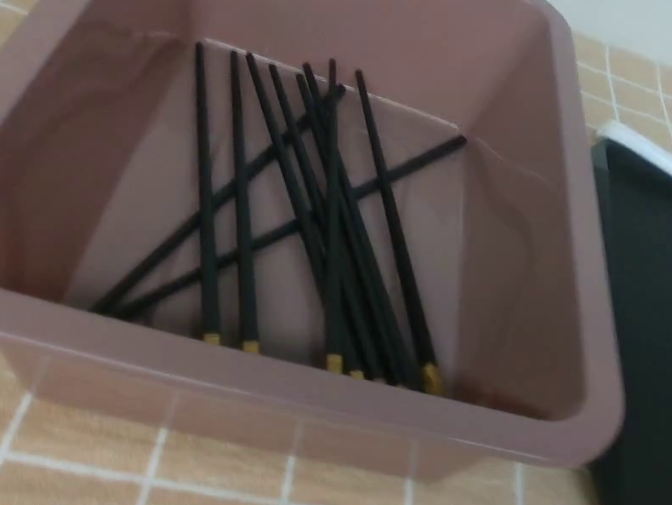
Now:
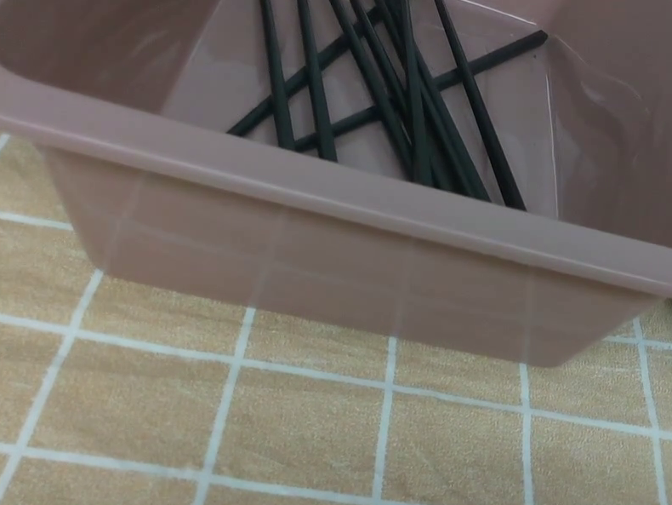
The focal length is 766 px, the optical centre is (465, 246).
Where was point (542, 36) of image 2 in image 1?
[461, 140]
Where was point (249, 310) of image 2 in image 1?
[162, 430]
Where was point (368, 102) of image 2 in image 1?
[290, 214]
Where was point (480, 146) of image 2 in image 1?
[392, 256]
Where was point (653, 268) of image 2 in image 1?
[500, 437]
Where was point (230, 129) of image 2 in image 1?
[159, 246]
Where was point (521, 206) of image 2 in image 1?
[422, 324]
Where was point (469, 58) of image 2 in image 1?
[389, 166]
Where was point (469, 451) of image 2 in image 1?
out of view
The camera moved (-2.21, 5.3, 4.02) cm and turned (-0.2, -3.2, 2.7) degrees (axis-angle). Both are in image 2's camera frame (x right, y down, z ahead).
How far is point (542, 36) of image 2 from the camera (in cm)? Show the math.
Same point in image 1: (461, 140)
Lens distortion: small
With the camera's turn undone = (461, 140) rotated by (0.2, 3.2, -2.7) degrees = (499, 136)
Parallax in y = 136 − 36 = 100 px
Pixels from centre = 136 − 246 = -110 px
Depth = (focal length × move down − pixels from centre × move ahead) ÷ parallax = (766 × 5.3 − (-110) × 4.02) ÷ 100 = (4059.8 − (-442.2)) ÷ 100 = 4502 ÷ 100 = 45.0 cm
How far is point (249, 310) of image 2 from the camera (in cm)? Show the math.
Same point in image 1: (162, 430)
Lens distortion: small
With the camera's turn undone = (162, 430) rotated by (0.2, 3.2, -2.7) degrees = (219, 436)
Parallax in y = 436 − 310 = 126 px
Pixels from centre = 436 − 246 = 190 px
Depth = (focal length × move down − pixels from centre × move ahead) ÷ parallax = (766 × 5.3 − 190 × 4.02) ÷ 126 = (4059.8 − 763.8) ÷ 126 = 3296 ÷ 126 = 26.2 cm
